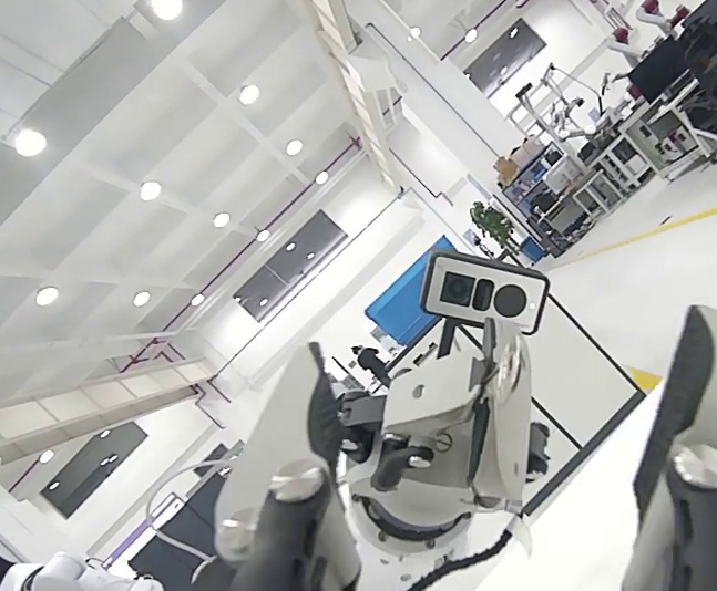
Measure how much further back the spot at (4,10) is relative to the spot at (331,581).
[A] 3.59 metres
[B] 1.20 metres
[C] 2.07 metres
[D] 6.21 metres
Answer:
[A]
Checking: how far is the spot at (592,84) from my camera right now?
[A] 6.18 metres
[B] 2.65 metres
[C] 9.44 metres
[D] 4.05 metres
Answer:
[A]
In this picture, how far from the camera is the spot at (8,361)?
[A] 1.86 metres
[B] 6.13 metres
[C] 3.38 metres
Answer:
[B]
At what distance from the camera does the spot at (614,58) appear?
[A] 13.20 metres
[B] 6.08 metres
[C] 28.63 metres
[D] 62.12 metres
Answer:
[B]
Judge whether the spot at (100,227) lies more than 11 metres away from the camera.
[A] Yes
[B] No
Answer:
[B]
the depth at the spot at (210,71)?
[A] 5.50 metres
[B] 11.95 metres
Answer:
[A]
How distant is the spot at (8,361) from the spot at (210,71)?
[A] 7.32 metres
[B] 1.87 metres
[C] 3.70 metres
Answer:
[C]
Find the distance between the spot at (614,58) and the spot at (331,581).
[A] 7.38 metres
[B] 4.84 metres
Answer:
[A]
